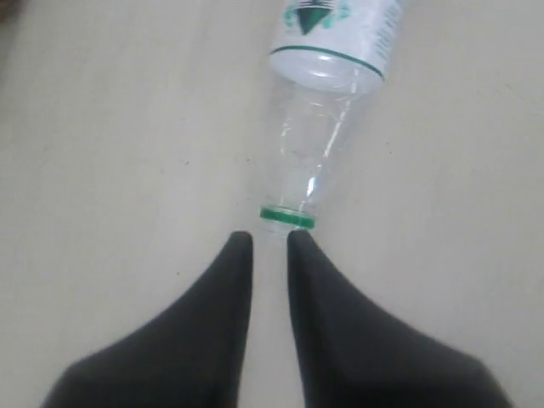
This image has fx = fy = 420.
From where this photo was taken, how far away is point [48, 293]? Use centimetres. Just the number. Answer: 26.6
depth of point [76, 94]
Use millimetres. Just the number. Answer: 281
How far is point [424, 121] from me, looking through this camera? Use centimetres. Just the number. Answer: 26.2
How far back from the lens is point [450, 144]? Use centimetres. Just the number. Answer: 25.8
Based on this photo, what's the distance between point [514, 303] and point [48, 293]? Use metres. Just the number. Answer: 0.282
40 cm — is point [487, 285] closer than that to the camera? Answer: Yes.
